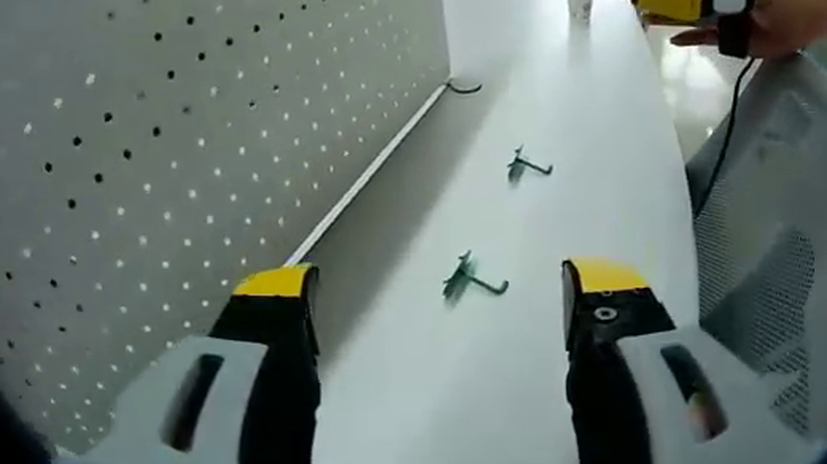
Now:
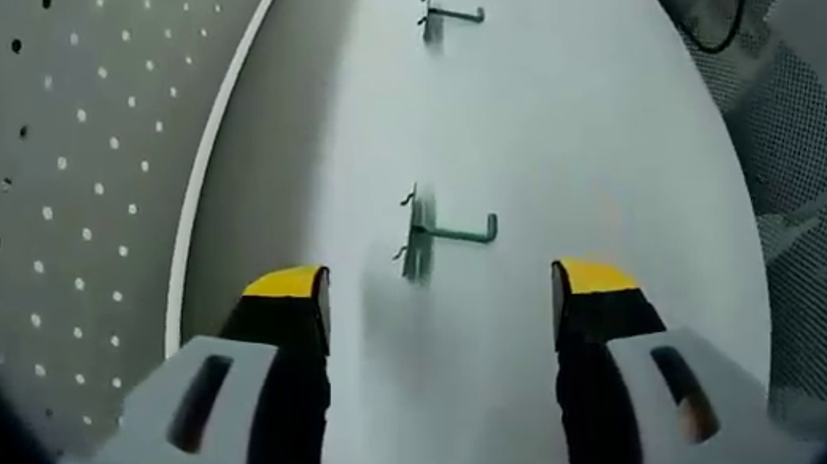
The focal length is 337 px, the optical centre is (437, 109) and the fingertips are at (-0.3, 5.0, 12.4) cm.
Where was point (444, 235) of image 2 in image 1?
[476, 282]
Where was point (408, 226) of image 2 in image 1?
[456, 269]
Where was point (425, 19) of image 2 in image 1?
[512, 165]
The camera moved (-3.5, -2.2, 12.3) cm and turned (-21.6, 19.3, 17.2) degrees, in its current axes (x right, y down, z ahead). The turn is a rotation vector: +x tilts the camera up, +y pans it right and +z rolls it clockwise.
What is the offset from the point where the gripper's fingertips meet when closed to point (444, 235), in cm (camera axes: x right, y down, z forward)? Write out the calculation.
In image 1: (476, 282)
Lens distortion: too large to triangulate
Estimated depth ≈ 14.8 cm
Right of the camera ≈ 0.3 cm
Down from the camera ≈ 5.8 cm
Offset = (right, down, depth) − fingertips = (0.3, 5.8, 14.8) − (-0.3, 5.0, 12.4) = (0.6, 0.8, 2.4) cm
Between the fingers? no
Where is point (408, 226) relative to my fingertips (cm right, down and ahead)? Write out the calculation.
In image 1: (456, 269)
Lens distortion: too large to triangulate
Estimated depth ≈ 13.6 cm
Right of the camera ≈ -1.2 cm
Down from the camera ≈ 4.9 cm
Offset = (right, down, depth) − fingertips = (-1.2, 4.9, 13.6) − (-0.3, 5.0, 12.4) = (-0.9, -0.1, 1.2) cm
Between the fingers? maybe
